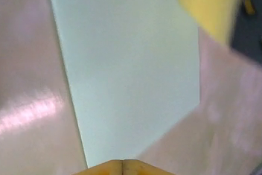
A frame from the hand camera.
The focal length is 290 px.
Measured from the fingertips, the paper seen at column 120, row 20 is 6.7 cm away.
